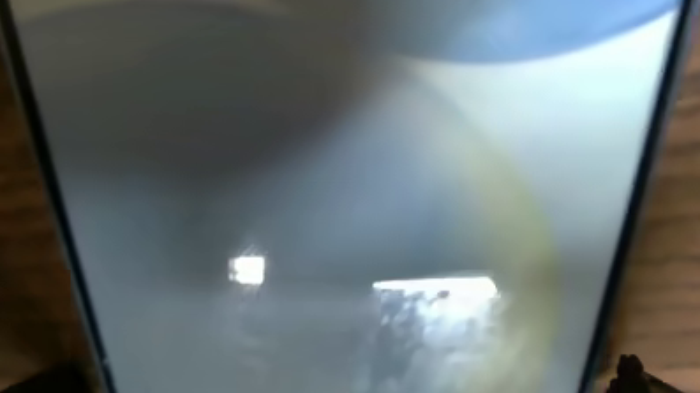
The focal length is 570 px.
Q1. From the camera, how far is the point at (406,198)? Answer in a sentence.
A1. The range from the camera to the point at (406,198) is 6.9 cm.

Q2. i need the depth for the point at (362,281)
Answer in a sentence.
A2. Along the camera's viewing axis, the point at (362,281) is 7.5 cm out.

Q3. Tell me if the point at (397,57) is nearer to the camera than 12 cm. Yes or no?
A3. Yes

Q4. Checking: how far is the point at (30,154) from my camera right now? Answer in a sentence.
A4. Seen from the camera, the point at (30,154) lies at a depth of 7.5 cm.

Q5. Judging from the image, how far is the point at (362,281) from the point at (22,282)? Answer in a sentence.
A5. The 3D distance between the point at (362,281) and the point at (22,282) comes to 5.2 cm.

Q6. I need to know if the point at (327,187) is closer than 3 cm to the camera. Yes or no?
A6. No

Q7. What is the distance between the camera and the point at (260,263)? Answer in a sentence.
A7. From the viewpoint of this photo, the point at (260,263) is 7.6 cm away.

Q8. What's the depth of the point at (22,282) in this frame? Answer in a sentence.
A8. The point at (22,282) lies at roughly 8.6 cm from the camera.

